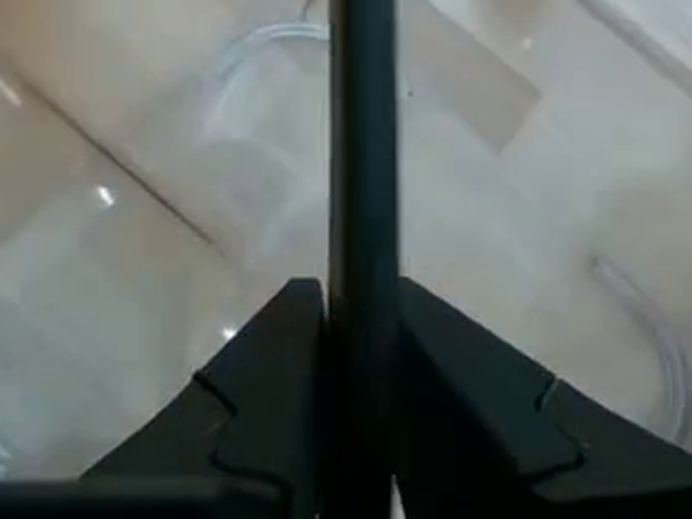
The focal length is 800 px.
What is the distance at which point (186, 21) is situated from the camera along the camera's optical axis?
200 mm

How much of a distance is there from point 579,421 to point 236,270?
12.5 cm

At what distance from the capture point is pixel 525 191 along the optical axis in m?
0.223

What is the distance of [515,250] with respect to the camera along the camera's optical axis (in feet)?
0.707

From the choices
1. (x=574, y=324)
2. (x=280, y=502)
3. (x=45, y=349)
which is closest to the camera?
(x=280, y=502)

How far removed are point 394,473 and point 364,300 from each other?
0.024 meters

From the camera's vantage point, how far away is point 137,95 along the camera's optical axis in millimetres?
190

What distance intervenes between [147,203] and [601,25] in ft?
0.496

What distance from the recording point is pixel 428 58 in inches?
8.81

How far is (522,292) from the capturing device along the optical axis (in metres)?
0.213

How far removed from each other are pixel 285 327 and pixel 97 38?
5.15 inches

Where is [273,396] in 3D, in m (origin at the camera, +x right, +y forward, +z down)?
(-0.007, 0.073, 0.012)

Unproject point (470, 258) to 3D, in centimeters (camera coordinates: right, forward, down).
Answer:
(3.1, 21.0, -0.1)

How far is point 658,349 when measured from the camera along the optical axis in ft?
0.724

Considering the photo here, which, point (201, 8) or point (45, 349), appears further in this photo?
point (201, 8)

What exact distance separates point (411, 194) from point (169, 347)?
7.3cm

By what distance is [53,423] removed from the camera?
0.166m

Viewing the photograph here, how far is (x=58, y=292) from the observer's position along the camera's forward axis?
0.173 metres

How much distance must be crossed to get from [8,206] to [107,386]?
45 mm

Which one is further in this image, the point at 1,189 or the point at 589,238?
the point at 589,238

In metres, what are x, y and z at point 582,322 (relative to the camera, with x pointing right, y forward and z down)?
(0.061, 0.216, 0.016)

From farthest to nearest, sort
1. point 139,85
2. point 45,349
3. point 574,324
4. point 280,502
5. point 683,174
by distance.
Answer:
point 683,174
point 574,324
point 139,85
point 45,349
point 280,502

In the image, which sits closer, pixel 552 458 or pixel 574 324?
pixel 552 458
